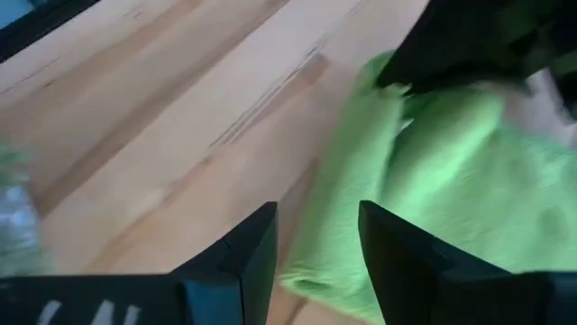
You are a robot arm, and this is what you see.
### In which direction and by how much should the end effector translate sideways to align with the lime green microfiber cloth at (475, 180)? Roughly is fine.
I'd say 97 millimetres right.

